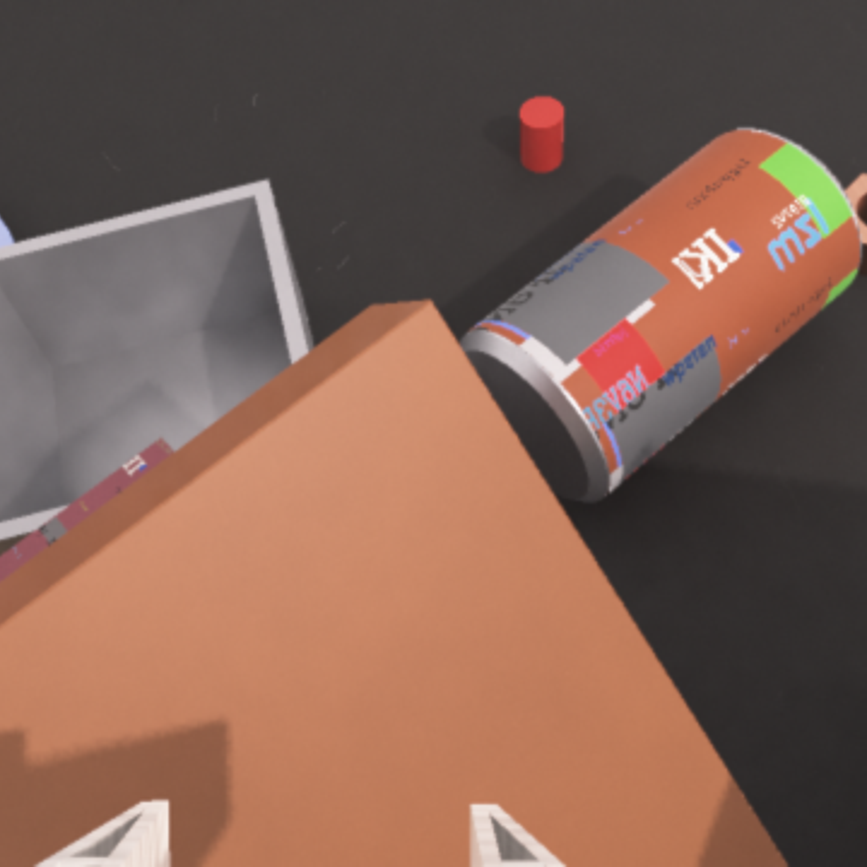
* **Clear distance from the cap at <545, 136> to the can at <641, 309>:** 5.8 cm
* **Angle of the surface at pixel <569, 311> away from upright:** 83°
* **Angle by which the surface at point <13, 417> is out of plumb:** 0°
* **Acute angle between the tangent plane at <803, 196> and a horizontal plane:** 25°
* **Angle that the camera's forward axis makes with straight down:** 31°
